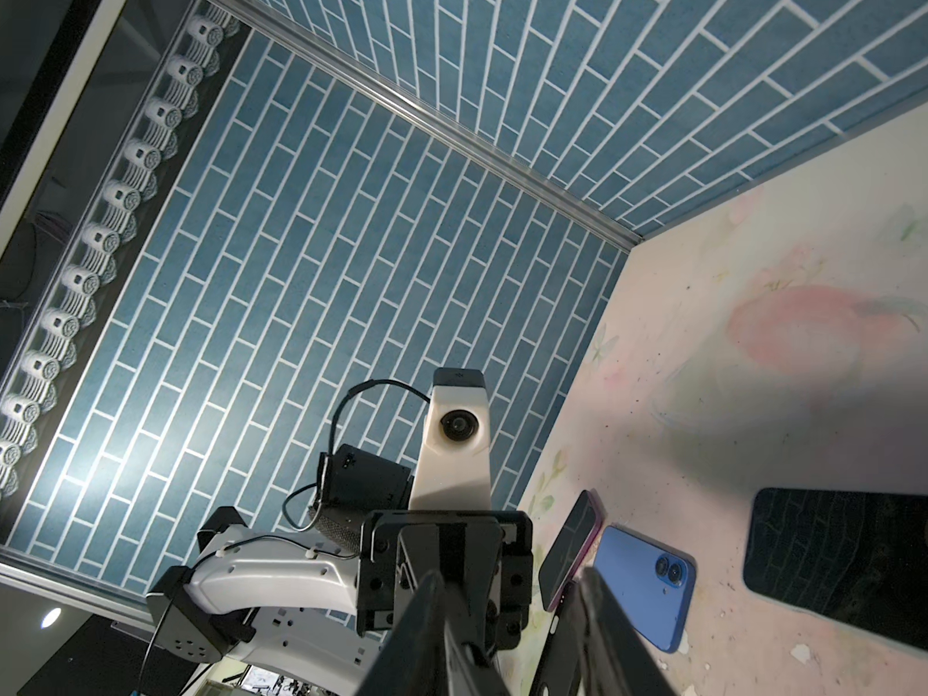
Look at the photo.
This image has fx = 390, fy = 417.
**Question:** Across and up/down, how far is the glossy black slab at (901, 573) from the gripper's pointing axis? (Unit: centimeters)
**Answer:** right by 21.3cm, then down by 9.8cm

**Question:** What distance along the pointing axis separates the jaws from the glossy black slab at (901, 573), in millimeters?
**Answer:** 75mm

